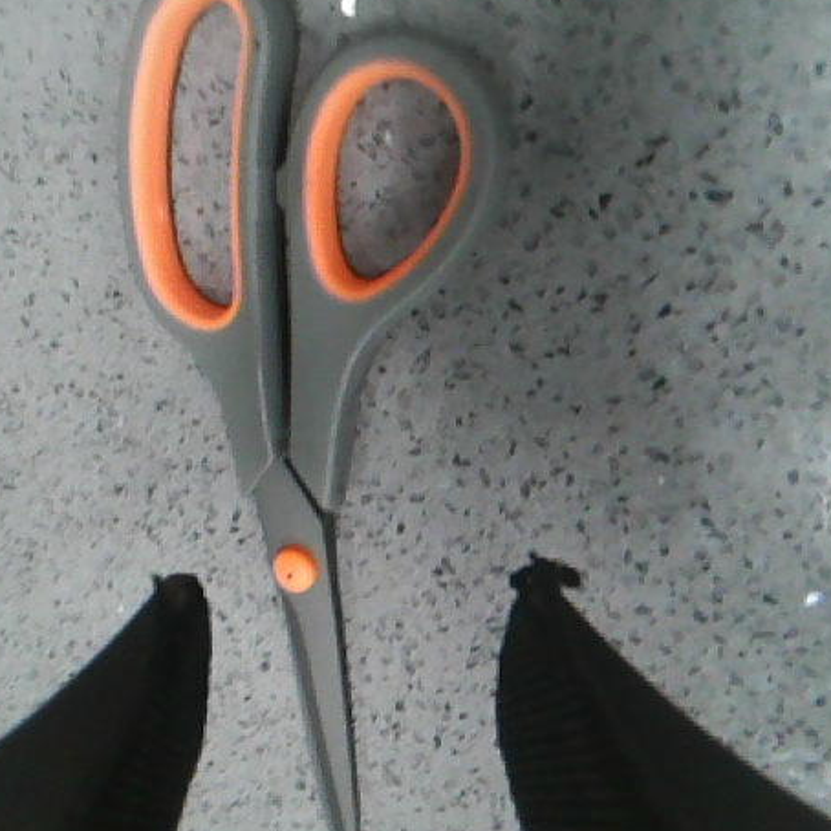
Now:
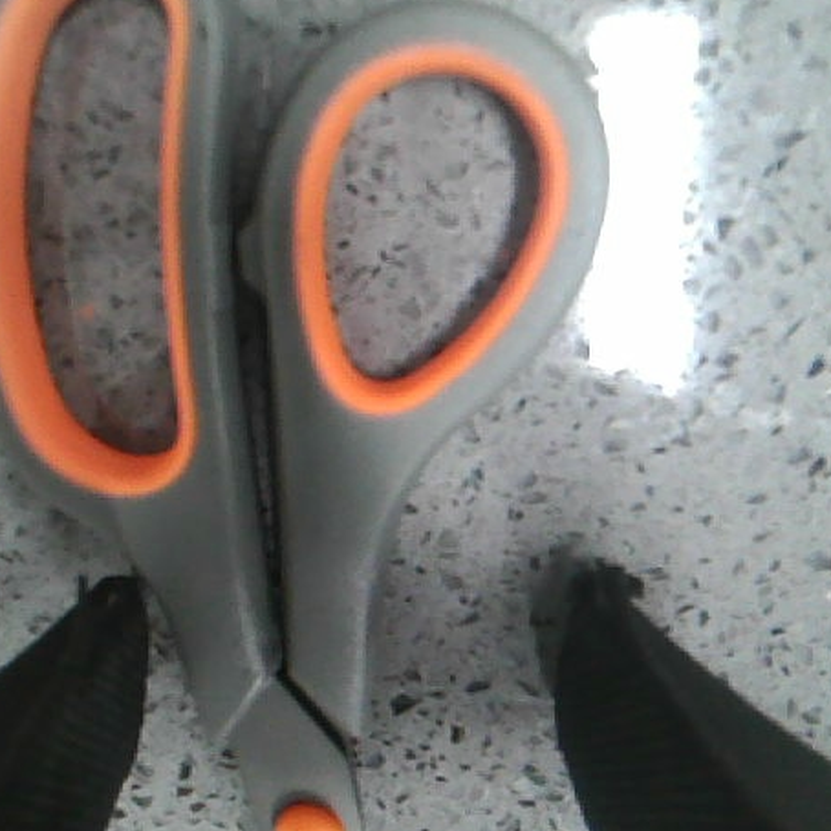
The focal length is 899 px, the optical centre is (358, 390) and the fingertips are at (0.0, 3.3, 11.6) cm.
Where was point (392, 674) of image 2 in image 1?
[363, 479]
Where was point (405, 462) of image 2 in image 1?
[363, 336]
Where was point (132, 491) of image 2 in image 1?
[205, 329]
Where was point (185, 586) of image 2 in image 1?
[233, 392]
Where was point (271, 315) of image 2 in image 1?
[288, 229]
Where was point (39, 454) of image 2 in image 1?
[157, 300]
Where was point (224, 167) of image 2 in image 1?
[271, 128]
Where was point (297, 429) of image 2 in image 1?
[300, 305]
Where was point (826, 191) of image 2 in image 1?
[681, 182]
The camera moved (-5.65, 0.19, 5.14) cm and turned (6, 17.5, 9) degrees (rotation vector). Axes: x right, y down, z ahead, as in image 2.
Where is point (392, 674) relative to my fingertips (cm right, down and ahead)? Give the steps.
In image 1: (363, 479)
Lens distortion: small
With the camera's turn undone = (363, 479) rotated by (-6, -17.5, -9) degrees = (102, 602)
Disparity in x = 102 - 392 = -290 px
Pixels from centre = 102 - 358 = -256 px
Depth = (focal length * move right - pixels from centre * move ahead) / disparity = (899 * (-5.65) - (-256) * 5.14) / (-290) = (-5079.35 - (-1315.84)) / (-290) = -3763.51 / (-290) = 13.0 cm
Right of the camera = (x - centre x) * depth / focal length = (392 - 358) * 13.0 / 899 = 0.5 cm
Down from the camera = (y - centre y) * depth / focal length = (674 - 390) * 13.0 / 899 = 4.1 cm
From the fingertips = (right, down, depth) - fingertips = (0.5, 4.1, 13.0) - (0.0, 3.3, 11.6) = (0.5, 0.8, 1.4) cm
Is that point where the fingertips would close? maybe
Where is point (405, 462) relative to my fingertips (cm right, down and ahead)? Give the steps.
In image 1: (363, 336)
Lens distortion: small
With the camera's turn undone = (363, 336) rotated by (-6, -17.5, -9) degrees = (80, 453)
Disparity in x = 80 - 405 = -325 px
Pixels from centre = 80 - 358 = -278 px
Depth = (focal length * move right - pixels from centre * move ahead) / disparity = (899 * (-5.65) - (-278) * 5.14) / (-325) = (-5079.35 - (-1428.92)) / (-325) = -3650.43 / (-325) = 11.2 cm
Right of the camera = (x - centre x) * depth / focal length = (405 - 358) * 11.2 / 899 = 0.6 cm
Down from the camera = (y - centre y) * depth / focal length = (462 - 390) * 11.2 / 899 = 0.9 cm
From the fingertips = (right, down, depth) - fingertips = (0.6, 0.9, 11.2) - (0.0, 3.3, 11.6) = (0.6, -2.4, -0.4) cm
Is that point where the fingertips would close? no
